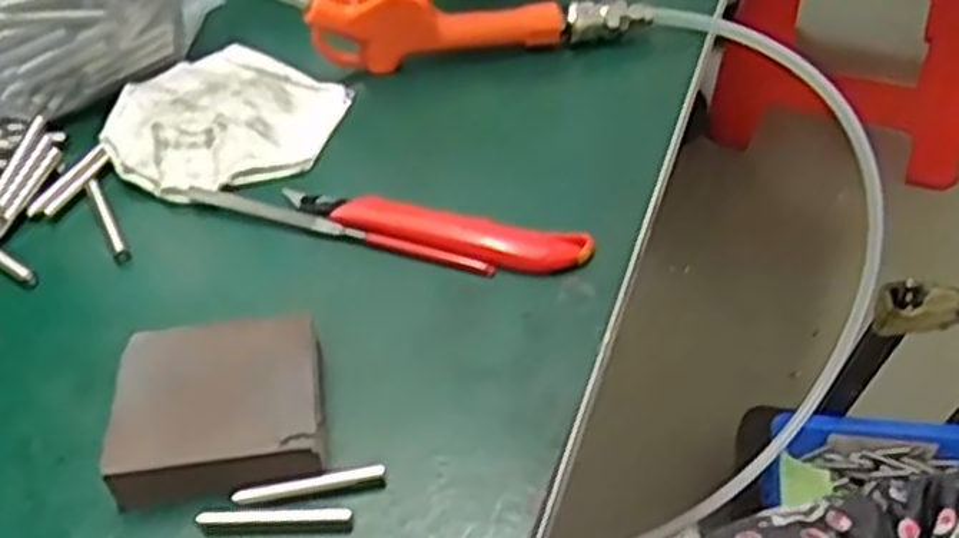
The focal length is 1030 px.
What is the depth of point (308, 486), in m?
0.393
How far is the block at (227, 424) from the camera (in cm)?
41.0
